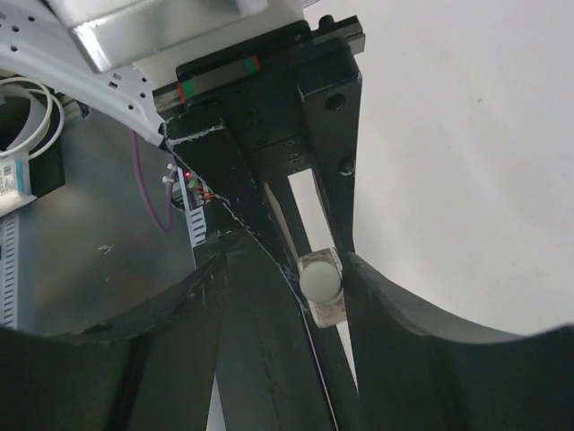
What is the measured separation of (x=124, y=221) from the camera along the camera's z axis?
1.852 ft

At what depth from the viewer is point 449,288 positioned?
0.40 m

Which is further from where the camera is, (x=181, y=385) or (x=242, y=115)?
(x=242, y=115)

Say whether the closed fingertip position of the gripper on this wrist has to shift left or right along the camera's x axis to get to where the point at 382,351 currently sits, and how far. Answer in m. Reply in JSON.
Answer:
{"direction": "right", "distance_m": 0.026}

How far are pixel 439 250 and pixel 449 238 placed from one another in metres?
0.02

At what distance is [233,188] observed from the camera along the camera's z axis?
14.4cm

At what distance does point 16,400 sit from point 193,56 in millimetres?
112

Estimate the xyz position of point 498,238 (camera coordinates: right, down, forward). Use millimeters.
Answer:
(239, 21, 395)

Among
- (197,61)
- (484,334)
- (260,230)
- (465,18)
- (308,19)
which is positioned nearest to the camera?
(484,334)

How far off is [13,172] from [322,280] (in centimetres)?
66.0

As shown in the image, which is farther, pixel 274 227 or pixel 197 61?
pixel 274 227

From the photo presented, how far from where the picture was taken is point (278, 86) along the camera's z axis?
0.416 feet

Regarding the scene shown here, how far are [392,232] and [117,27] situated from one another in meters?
0.40

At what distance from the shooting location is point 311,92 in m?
0.12

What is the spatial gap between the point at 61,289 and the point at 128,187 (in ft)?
0.65

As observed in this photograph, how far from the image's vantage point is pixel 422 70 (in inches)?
19.12

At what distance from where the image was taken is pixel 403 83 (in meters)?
0.49

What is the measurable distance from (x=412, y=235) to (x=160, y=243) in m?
0.36

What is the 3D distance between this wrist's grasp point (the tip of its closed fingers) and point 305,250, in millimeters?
317

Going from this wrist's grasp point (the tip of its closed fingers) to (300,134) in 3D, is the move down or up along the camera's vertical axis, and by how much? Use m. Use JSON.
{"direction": "up", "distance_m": 0.057}

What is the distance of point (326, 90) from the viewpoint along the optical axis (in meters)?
0.12

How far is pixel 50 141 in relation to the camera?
633 mm

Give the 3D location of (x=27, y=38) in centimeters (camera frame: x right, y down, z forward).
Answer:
(-24.5, -17.1, 32.6)

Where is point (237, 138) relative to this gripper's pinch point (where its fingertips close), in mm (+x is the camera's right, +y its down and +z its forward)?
(-20, -52, 0)

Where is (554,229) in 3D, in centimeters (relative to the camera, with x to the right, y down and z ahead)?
(29.3, 1.0, 38.0)

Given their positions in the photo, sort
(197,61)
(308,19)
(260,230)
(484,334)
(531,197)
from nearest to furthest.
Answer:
(484,334), (197,61), (260,230), (531,197), (308,19)
